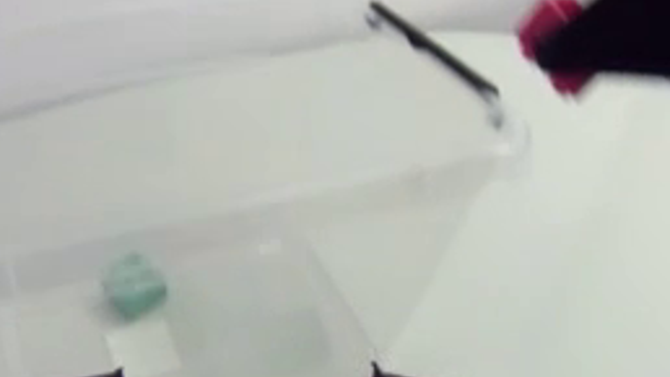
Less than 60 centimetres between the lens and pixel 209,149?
yes
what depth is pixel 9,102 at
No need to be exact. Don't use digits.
twenty-eight centimetres
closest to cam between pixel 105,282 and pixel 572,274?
pixel 105,282
